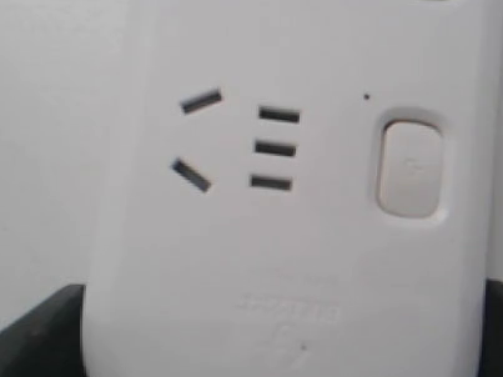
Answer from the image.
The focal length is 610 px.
Before approaching the end switch at column 411, row 166, the arm must first move 0.9 inches to the right and 1.5 inches up.
Before approaching the power strip at column 292, row 229, the arm must first move 0.0 inches to the right and 1.1 inches up.
